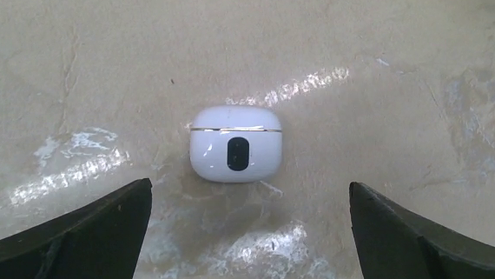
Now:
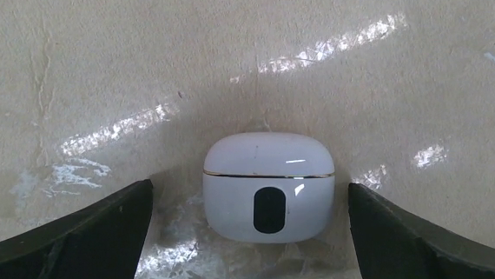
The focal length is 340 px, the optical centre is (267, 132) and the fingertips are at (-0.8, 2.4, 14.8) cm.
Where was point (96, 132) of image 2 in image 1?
[108, 108]
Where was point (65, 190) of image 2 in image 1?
[80, 152]
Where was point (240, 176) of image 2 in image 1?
[218, 129]
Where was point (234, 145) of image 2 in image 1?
[212, 111]
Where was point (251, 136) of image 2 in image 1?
[224, 107]
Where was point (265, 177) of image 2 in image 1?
[235, 130]
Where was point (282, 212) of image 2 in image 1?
[247, 155]
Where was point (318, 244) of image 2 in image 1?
[272, 191]
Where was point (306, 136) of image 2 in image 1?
[262, 108]
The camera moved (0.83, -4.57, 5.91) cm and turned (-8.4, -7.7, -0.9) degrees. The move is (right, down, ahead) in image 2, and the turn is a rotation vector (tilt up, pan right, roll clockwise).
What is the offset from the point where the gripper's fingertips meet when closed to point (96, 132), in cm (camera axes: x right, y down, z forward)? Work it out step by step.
Same point in image 1: (108, 108)
Lens distortion: small
Corrected for the turn = (108, 108) rotated by (8.4, 7.7, 0.9) degrees = (159, 57)
Parallax in y = 57 - 132 = -75 px
Pixels from centre = 57 - 132 = -75 px
Depth = (focal length × move down - pixels from centre × move ahead) / parallax = (340 × (-4.57) - (-75) × 5.91) / (-75) = (-1553.8 - (-443.25)) / (-75) = -1110.55 / (-75) = 14.8 cm
Right of the camera = (x - centre x) × depth / focal length = (96 - 267) × 14.8 / 340 = -7.4 cm
Down from the camera = (y - centre y) × depth / focal length = (132 - 132) × 14.8 / 340 = 0.0 cm
Offset = (right, down, depth) - fingertips = (-7.4, 0.0, 14.8) - (-0.8, 2.4, 14.8) = (-6.6, -2.4, 0.0) cm
Between the fingers? no
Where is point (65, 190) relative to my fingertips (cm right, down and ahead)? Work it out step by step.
Same point in image 1: (80, 152)
Lens distortion: small
Corrected for the turn = (80, 152) rotated by (8.4, 7.7, 0.9) degrees = (135, 100)
Parallax in y = 100 - 190 = -90 px
Pixels from centre = 100 - 132 = -32 px
Depth = (focal length × move down - pixels from centre × move ahead) / parallax = (340 × (-4.57) - (-32) × 5.91) / (-90) = (-1553.8 - (-189.12)) / (-90) = -1364.68 / (-90) = 15.2 cm
Right of the camera = (x - centre x) × depth / focal length = (65 - 267) × 15.2 / 340 = -9.0 cm
Down from the camera = (y - centre y) × depth / focal length = (190 - 132) × 15.2 / 340 = 2.6 cm
Offset = (right, down, depth) - fingertips = (-9.0, 2.6, 15.2) - (-0.8, 2.4, 14.8) = (-8.2, 0.2, 0.4) cm
Between the fingers? no
